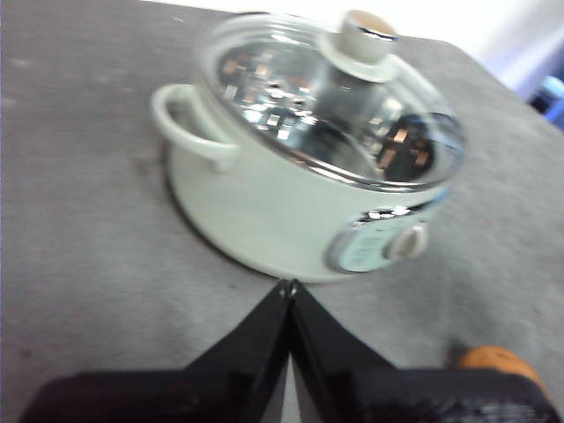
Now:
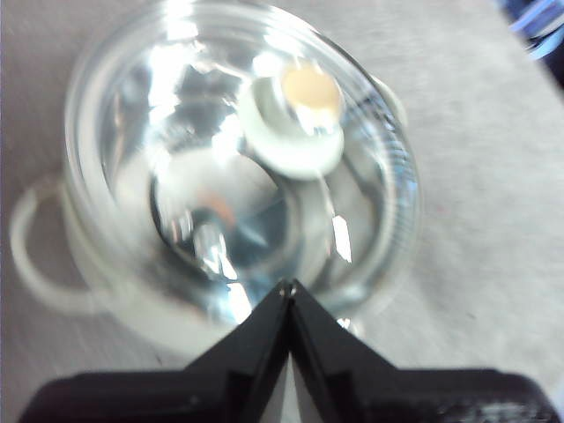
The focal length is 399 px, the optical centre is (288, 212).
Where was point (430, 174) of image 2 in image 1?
[476, 196]
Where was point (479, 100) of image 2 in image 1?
[513, 152]
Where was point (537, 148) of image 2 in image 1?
out of view
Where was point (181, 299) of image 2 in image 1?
[277, 152]
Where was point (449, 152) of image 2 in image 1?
[492, 183]
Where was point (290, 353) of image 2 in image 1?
on the gripper
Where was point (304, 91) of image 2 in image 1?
[368, 19]
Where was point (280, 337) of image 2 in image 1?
on the gripper
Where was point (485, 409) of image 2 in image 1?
on the gripper
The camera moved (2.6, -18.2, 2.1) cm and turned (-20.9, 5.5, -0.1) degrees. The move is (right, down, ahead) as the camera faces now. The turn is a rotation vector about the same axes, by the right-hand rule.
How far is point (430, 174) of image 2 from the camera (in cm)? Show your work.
In image 1: (476, 196)
Lens distortion: small
Corrected for the turn = (476, 196) rotated by (20.9, -5.5, 0.1) degrees = (444, 45)
Parallax in y = 45 - 174 = -129 px
Pixels from centre = 45 - 212 = -167 px
Depth = (focal length * move down - pixels from centre * move ahead) / parallax = (399 * (-18.2) - (-167) * 2.1) / (-129) = (-7261.8 - (-350.7)) / (-129) = -6911.1 / (-129) = 53.6 cm
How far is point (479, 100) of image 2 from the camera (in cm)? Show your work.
In image 1: (513, 152)
Lens distortion: small
Corrected for the turn = (513, 152) rotated by (20.9, -5.5, 0.1) degrees = (490, -5)
Parallax in y = -5 - 100 = -105 px
Pixels from centre = -5 - 212 = -217 px
Depth = (focal length * move down - pixels from centre * move ahead) / parallax = (399 * (-18.2) - (-217) * 2.1) / (-105) = (-7261.8 - (-455.7)) / (-105) = -6806.1 / (-105) = 64.8 cm
